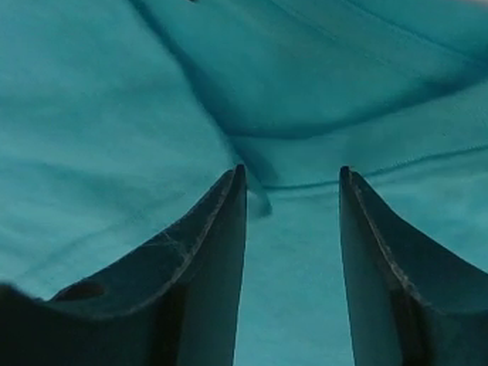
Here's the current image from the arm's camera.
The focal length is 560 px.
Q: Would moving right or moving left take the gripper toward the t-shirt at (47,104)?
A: left
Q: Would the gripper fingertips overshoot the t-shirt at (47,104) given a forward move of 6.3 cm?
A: yes
